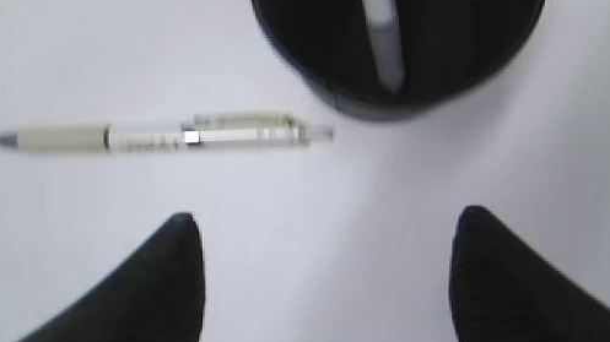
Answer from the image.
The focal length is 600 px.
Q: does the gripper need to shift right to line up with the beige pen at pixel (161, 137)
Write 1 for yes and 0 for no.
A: 0
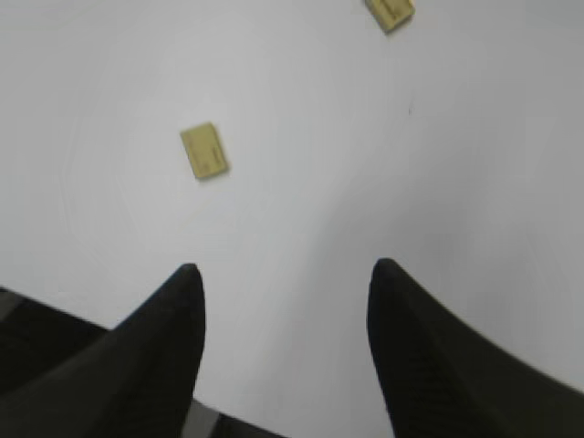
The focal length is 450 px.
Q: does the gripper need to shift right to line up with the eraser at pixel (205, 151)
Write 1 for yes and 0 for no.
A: 0
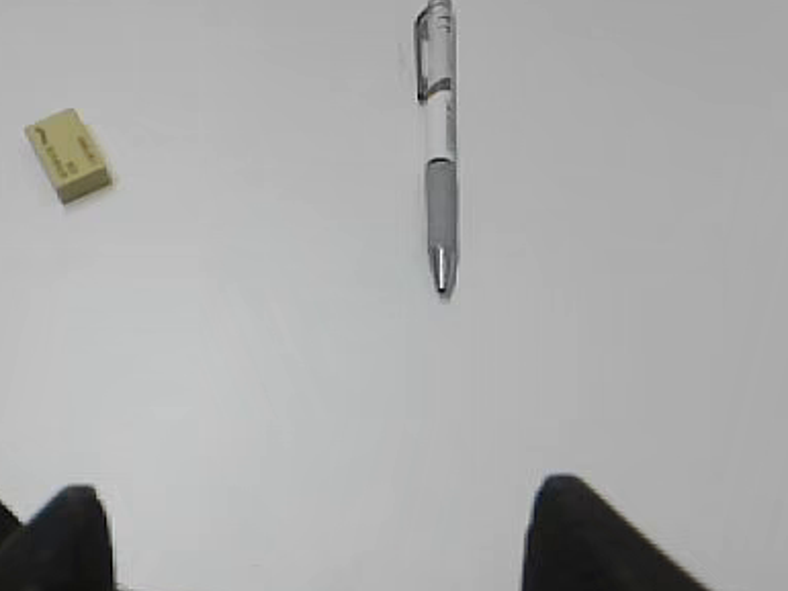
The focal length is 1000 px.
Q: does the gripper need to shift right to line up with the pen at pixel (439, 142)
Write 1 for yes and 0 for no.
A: 1
